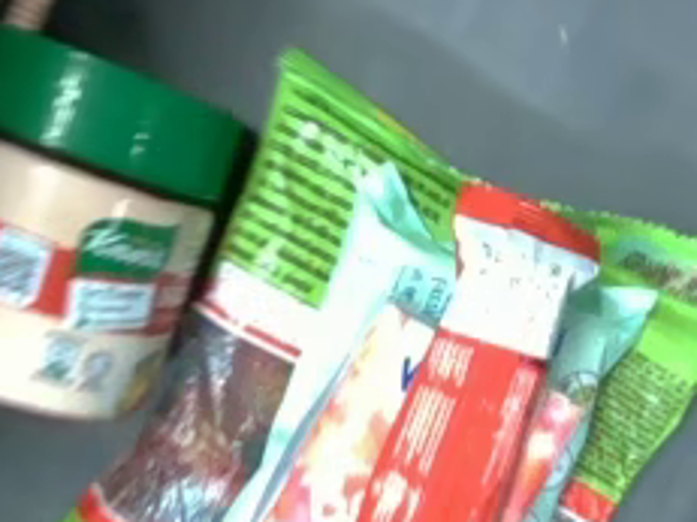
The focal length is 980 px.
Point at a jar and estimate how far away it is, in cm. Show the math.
Position in the image: (92, 158)
Endpoints: (6, 401), (120, 67)
Apparent size = sqrt((120 - 6)^2 + (401 - 67)^2) = 353 px
Real size: about 7.9 cm
Distance from the camera = focal length * real size / apparent size = 980 * 7.9 / 353 = 21.9 cm
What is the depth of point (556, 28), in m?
0.261
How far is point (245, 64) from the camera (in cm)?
27.2
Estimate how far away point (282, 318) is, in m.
0.261
